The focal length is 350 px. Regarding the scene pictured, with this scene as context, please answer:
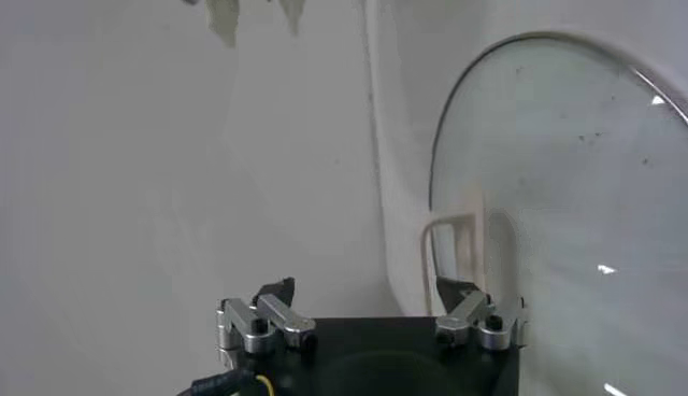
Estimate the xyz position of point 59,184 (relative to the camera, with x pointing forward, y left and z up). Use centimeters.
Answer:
(54.5, 44.9, 2.6)

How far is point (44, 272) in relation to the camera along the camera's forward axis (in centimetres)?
55.9

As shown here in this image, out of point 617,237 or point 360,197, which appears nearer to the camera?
point 617,237

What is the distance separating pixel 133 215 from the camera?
22.37 inches

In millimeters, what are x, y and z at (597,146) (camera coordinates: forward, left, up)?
(164, -117, 25)

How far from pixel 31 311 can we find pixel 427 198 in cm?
64.8

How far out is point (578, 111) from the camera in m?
0.172

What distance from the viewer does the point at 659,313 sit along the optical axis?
0.475ft

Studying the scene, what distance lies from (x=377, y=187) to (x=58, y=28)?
1.786 ft

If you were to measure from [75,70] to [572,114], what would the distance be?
64.7 centimetres

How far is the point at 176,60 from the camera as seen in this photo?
54.5cm

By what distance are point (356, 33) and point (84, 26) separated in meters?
0.411

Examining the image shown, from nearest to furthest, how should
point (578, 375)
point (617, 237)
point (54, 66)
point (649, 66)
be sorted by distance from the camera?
point (649, 66)
point (617, 237)
point (578, 375)
point (54, 66)

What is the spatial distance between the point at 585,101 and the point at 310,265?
524mm

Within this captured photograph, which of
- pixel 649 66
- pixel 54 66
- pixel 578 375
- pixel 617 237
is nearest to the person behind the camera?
pixel 649 66

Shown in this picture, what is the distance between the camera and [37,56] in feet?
1.701

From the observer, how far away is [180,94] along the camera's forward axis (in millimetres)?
553

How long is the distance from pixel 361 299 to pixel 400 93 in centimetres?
38.9

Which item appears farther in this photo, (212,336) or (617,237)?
(212,336)

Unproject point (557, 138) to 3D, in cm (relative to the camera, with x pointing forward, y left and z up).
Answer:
(18.8, -11.2, 3.4)

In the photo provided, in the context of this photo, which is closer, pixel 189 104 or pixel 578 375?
pixel 578 375

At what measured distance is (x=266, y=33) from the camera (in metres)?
0.560

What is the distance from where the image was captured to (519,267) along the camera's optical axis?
0.779ft
